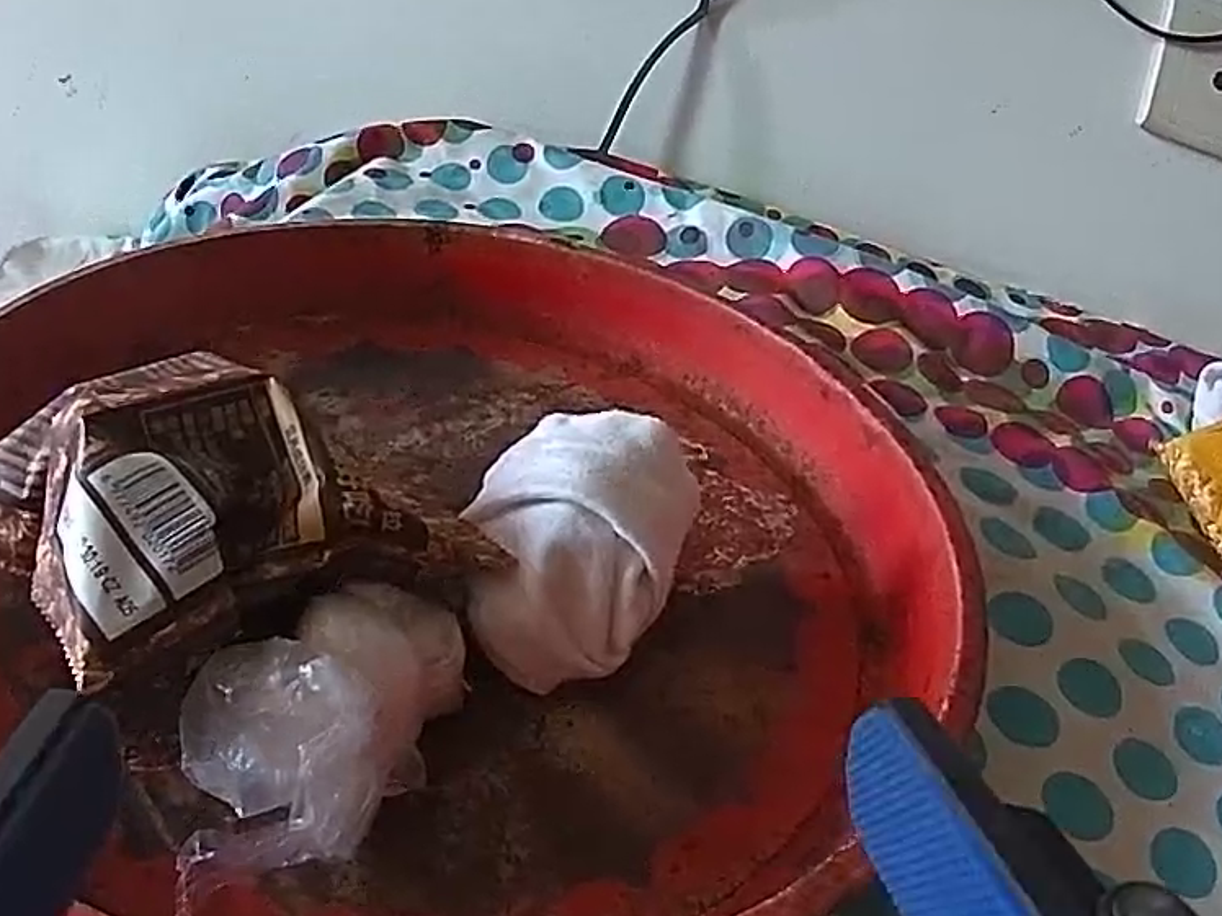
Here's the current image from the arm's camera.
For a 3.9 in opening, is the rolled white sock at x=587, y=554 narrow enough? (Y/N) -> Y.
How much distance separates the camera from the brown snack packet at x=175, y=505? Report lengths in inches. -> 8.2 in.
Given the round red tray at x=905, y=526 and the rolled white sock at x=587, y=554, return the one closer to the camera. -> The rolled white sock.
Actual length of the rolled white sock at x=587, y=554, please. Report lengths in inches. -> 3.2 in.
